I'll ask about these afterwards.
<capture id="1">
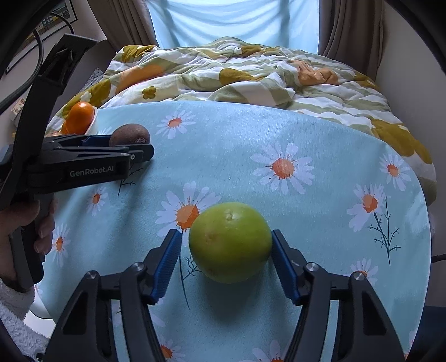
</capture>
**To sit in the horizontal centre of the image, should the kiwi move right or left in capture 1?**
right

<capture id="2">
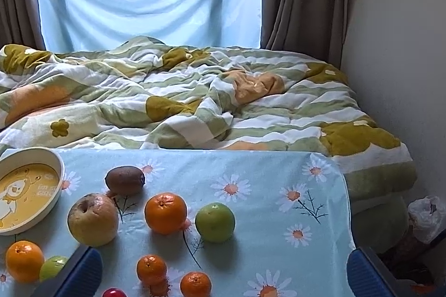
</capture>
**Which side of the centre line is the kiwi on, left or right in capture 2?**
left

